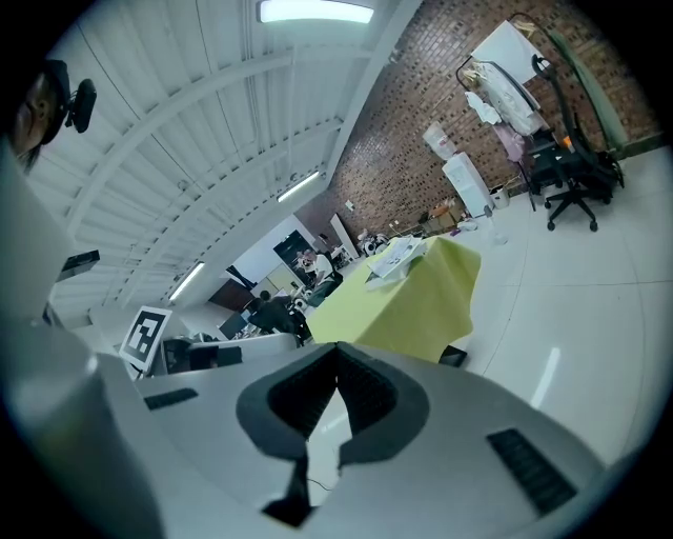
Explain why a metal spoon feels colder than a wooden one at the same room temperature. Metal conducts heat away from your hand faster than wood does.
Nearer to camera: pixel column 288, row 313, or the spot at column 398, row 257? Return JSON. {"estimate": "spot at column 398, row 257"}
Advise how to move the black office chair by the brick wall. Roll it gently on its casters
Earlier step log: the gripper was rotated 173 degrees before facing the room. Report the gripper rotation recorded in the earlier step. 173 degrees
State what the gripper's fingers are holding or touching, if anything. Nothing; the fingers look empty
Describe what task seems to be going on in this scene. No clear manipulation task is visible; the gripper is simply being held up in a large workspace.
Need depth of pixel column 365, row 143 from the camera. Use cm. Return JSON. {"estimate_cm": 258}
